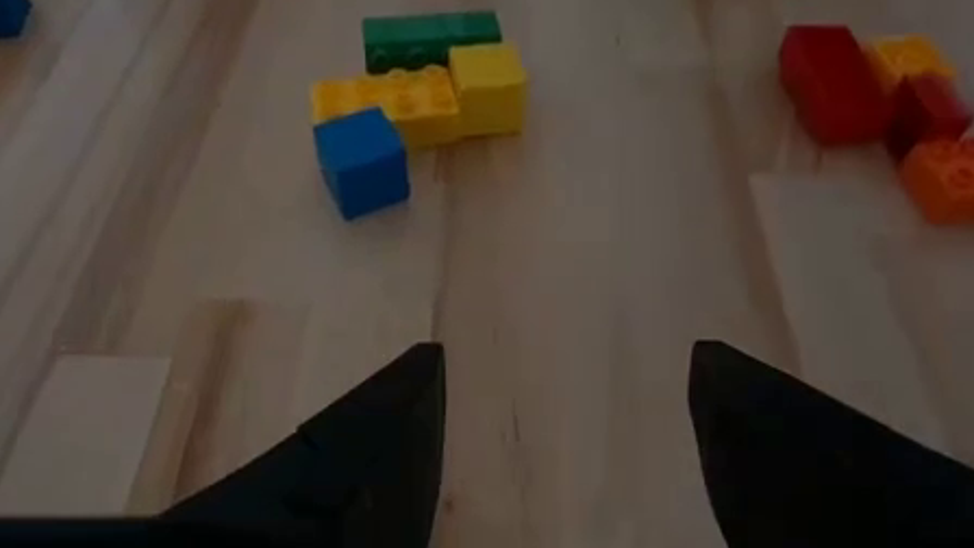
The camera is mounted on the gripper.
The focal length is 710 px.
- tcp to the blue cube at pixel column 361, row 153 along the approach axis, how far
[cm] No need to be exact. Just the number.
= 18
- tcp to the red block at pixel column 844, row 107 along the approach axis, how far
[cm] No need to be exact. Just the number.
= 23
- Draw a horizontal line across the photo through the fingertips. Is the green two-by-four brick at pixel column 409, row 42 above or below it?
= Above
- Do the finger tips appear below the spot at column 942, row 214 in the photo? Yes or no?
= Yes
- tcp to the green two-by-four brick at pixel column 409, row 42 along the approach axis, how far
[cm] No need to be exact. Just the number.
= 24
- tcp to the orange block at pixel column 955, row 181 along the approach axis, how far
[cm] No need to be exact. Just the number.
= 20
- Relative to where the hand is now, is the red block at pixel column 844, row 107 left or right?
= right
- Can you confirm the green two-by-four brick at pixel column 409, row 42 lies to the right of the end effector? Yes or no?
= No
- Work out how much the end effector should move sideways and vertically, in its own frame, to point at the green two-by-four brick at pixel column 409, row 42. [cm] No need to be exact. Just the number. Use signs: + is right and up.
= -6, 4
